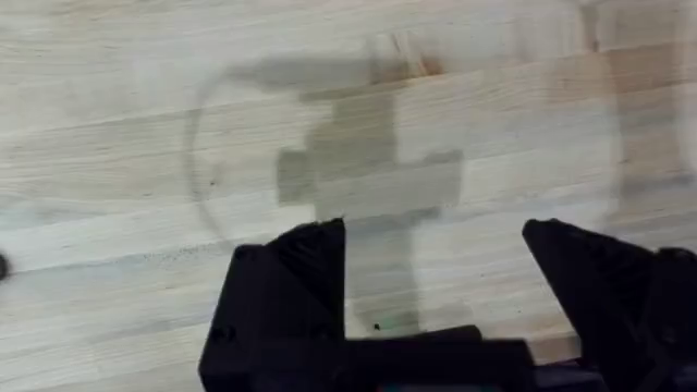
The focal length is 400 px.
Q1. What is the depth value of the spot at (104,107) in inches? Number only.
A1. 15.2

Q2. Judge whether the spot at (536,118) lies more than 7 in away from the camera.
A2. Yes.

Q3. I want to know how far the spot at (255,105) is from the camera. In inches, please. Number only.
A3. 15.6

Q4. So how far away from us is the spot at (455,29) in this picture in inches? Number only.
A4. 15.6

